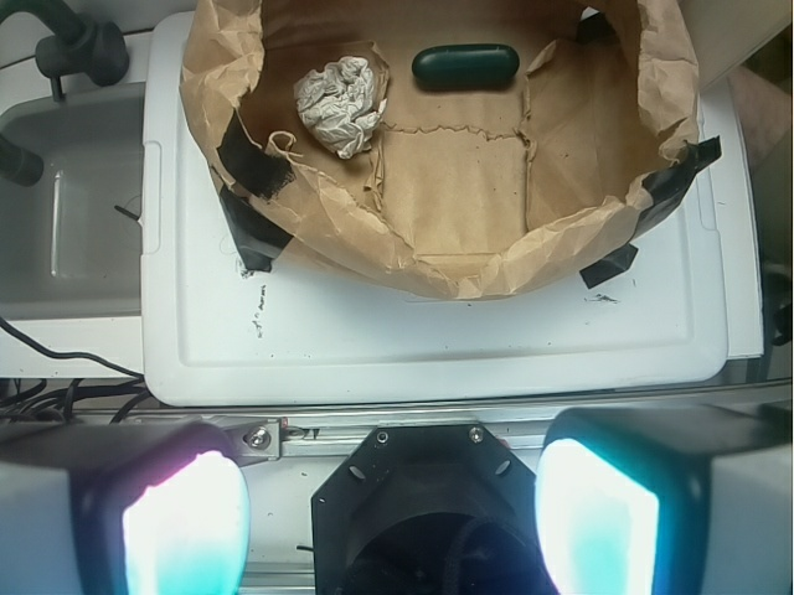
The length of the pickle at (464,66) is what? Report lengths in inches.
Answer:
2.9 in
Hey, how wide's the pickle at (464,66)? Report lengths in inches.
Answer:
1.2 in
As seen in the photo, which lies farther from the camera: the grey bin at (61,211) or the white lid at (433,334)?
Answer:
the grey bin
What's the range from the camera to the crumpled whitish paper ball at (339,103)? Report lengths in inches.
Answer:
10.1 in
